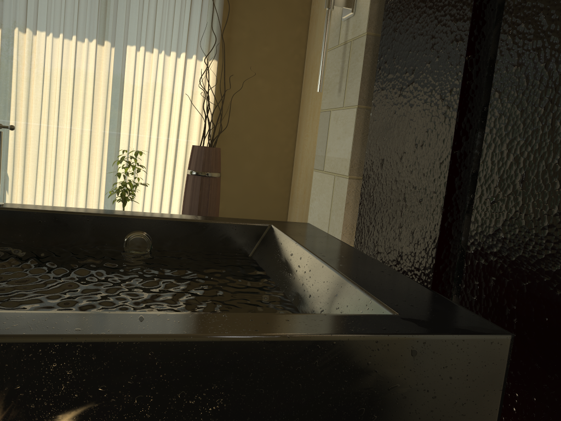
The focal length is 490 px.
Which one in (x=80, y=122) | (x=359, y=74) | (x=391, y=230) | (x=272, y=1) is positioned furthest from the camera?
(x=272, y=1)

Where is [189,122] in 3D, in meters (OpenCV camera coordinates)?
(-0.69, -0.61, 3.70)

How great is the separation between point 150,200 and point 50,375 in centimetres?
317

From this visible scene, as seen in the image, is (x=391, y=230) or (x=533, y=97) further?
(x=391, y=230)

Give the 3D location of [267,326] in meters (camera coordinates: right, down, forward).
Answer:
(-0.02, 0.19, 0.73)

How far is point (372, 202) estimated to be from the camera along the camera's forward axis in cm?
195

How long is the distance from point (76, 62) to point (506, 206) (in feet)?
10.3

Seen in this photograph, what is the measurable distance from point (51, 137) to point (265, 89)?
163 centimetres

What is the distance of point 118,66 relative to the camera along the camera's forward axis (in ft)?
11.5

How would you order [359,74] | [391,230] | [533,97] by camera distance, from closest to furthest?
[533,97] → [391,230] → [359,74]

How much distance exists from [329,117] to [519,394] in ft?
5.16

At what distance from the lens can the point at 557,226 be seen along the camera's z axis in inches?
42.6

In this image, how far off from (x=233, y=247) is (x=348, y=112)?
899mm

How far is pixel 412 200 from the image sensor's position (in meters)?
1.66

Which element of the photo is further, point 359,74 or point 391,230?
point 359,74

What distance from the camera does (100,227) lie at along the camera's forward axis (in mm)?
1546

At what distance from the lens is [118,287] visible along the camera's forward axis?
1187 mm

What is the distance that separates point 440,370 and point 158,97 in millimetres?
3238

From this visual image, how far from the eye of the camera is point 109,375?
0.64m

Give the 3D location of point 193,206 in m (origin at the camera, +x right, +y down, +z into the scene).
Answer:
(-0.55, 0.02, 3.05)

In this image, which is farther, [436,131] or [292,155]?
[292,155]

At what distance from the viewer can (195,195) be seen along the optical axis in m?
3.04

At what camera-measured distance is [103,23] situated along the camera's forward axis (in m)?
3.43
